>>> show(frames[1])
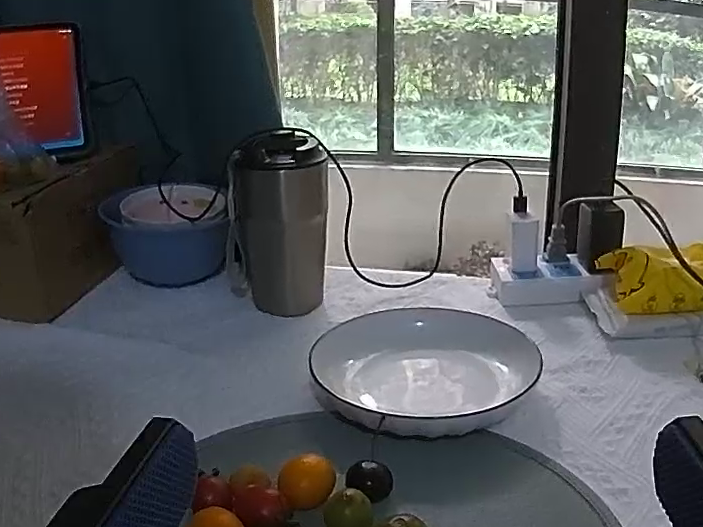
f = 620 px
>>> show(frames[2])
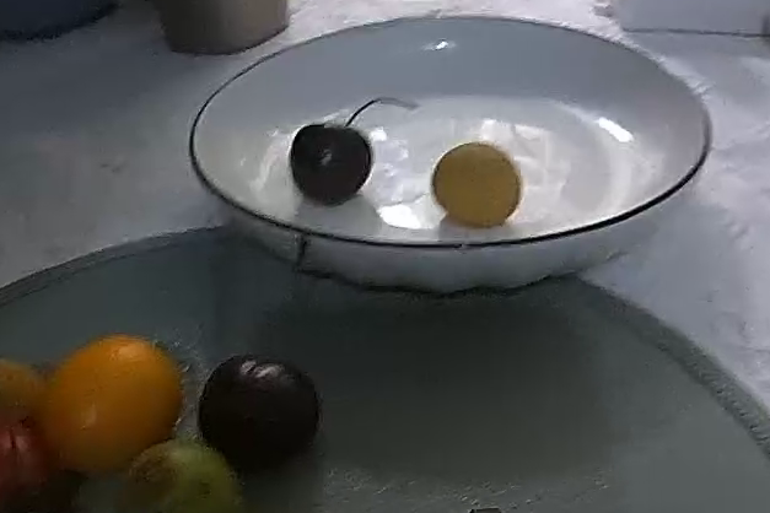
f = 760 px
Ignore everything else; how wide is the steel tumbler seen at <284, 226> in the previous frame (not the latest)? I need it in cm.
8.8 centimetres

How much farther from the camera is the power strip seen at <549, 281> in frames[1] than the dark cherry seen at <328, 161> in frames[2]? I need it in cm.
38.1 centimetres

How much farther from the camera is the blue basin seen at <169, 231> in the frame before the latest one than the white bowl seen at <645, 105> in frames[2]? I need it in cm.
32.7 centimetres

